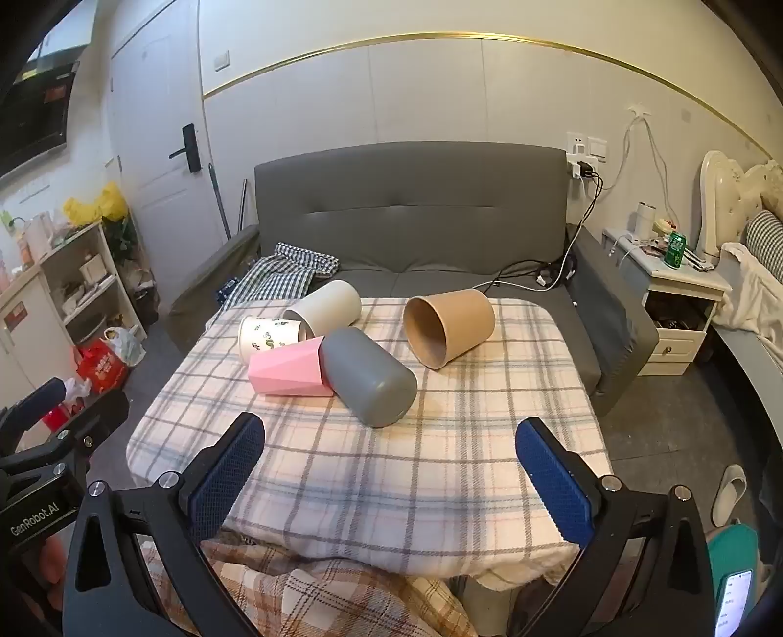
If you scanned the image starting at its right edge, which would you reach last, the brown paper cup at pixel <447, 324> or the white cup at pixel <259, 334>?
the white cup
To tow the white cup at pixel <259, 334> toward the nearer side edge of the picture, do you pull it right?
no
